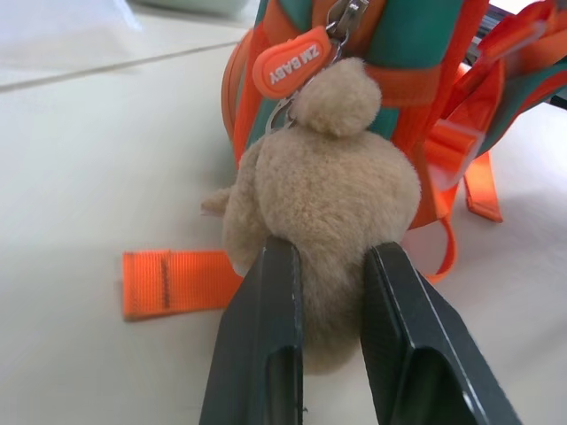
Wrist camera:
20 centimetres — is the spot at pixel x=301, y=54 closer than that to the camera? yes
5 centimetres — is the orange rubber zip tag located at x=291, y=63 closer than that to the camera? no
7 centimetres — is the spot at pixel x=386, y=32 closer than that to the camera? no
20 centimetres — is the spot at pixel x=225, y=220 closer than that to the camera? yes
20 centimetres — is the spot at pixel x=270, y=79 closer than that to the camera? yes
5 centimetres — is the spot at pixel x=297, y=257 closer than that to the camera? no
